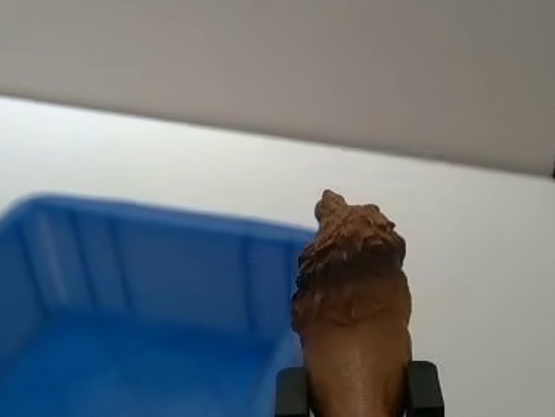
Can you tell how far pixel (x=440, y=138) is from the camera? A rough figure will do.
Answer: 54 centimetres
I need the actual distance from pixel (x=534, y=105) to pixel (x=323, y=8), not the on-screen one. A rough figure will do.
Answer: 19 centimetres
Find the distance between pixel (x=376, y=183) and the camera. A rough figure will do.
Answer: 51 centimetres
